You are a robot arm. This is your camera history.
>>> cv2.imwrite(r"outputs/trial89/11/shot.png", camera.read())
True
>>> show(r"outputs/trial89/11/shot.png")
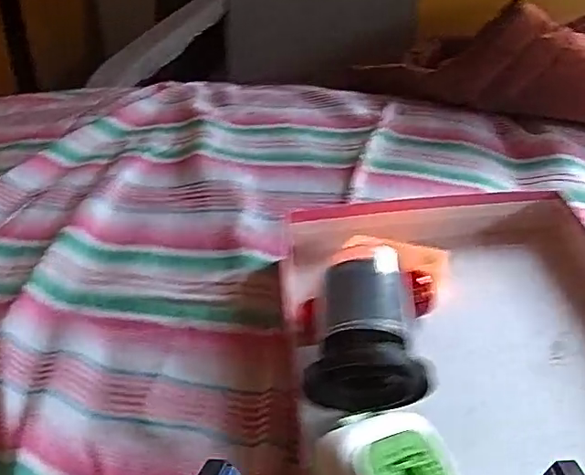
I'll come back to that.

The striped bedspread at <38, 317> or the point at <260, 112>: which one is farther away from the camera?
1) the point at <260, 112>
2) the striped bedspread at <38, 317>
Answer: 1
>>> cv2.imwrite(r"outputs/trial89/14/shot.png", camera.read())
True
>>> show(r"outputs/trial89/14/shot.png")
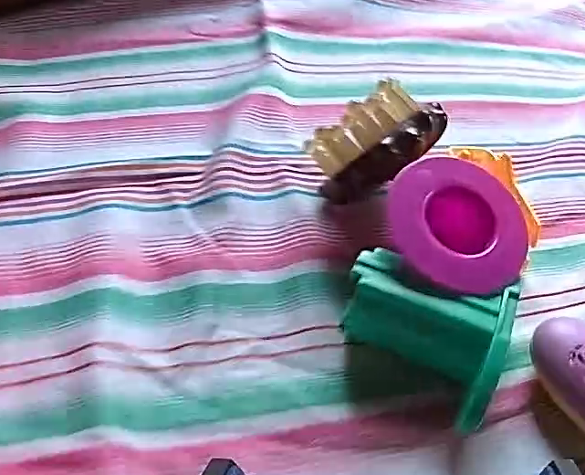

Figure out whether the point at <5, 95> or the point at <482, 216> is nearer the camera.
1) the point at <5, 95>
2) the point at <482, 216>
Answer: 2
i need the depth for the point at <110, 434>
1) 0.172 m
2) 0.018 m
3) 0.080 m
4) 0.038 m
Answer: 1
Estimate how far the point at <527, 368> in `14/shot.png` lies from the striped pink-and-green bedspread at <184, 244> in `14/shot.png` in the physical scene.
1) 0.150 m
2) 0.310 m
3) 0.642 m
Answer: 1
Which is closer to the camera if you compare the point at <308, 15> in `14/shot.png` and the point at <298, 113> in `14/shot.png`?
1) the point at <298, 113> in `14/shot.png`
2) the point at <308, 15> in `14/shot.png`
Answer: 1
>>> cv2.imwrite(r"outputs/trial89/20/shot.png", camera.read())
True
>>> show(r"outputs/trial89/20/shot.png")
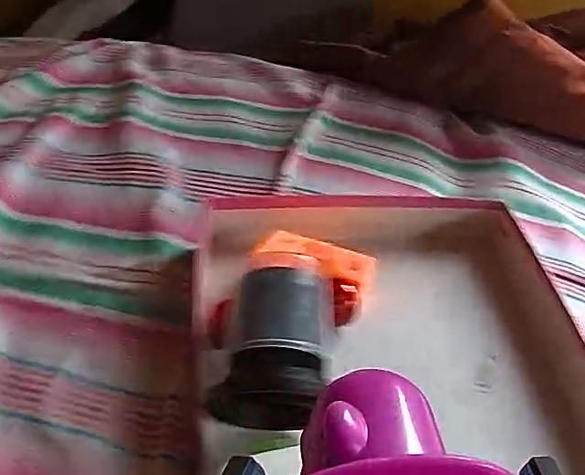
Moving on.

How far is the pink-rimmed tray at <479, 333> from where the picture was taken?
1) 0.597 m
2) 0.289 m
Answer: 2
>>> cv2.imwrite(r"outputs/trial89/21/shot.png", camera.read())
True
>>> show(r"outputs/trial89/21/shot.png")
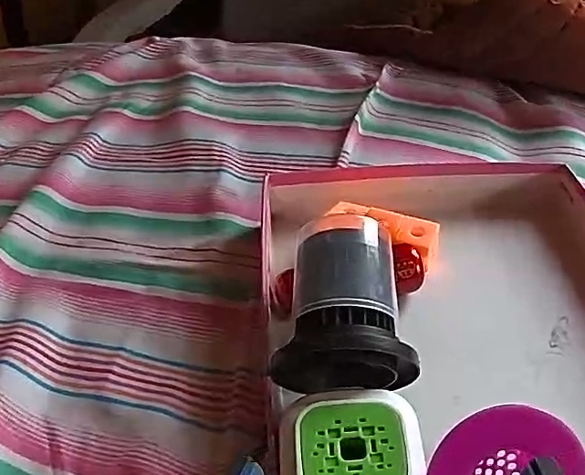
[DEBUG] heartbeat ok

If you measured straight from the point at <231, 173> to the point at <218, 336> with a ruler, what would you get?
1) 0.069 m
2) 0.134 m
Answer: 2
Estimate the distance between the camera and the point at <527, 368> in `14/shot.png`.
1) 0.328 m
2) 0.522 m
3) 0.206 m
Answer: 3
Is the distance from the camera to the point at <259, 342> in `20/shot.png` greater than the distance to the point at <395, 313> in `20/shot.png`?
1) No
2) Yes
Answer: 1
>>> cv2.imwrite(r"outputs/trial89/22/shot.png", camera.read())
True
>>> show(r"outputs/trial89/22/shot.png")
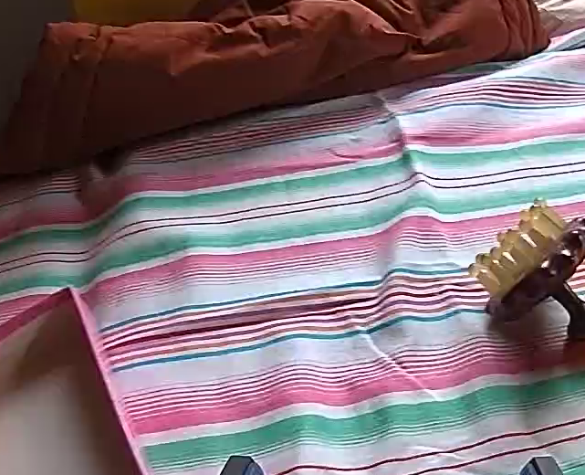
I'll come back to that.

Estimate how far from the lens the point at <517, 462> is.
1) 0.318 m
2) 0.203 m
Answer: 2
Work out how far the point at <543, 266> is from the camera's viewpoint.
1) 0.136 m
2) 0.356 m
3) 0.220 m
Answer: 3
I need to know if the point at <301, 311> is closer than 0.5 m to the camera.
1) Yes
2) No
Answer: 1
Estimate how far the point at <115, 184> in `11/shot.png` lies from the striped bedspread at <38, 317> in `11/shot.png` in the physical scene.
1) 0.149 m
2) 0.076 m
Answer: 1
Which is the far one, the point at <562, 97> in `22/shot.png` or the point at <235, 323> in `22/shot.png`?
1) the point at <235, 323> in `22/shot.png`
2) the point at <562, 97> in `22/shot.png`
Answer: 2
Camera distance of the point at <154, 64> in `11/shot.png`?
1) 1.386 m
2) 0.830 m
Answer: 2
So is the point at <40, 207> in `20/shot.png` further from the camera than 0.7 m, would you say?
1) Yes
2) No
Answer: 2
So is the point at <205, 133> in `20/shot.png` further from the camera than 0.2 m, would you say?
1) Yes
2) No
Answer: 1
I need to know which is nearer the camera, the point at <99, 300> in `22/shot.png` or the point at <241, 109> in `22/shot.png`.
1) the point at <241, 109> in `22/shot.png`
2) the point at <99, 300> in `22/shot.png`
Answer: 2
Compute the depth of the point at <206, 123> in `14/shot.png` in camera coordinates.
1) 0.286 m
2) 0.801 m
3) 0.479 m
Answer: 1
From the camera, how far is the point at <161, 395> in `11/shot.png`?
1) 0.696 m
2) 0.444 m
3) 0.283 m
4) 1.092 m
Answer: 3
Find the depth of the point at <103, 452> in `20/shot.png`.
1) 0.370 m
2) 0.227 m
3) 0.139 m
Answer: 2
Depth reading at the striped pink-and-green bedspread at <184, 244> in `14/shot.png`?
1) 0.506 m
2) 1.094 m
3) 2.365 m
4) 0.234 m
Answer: 4
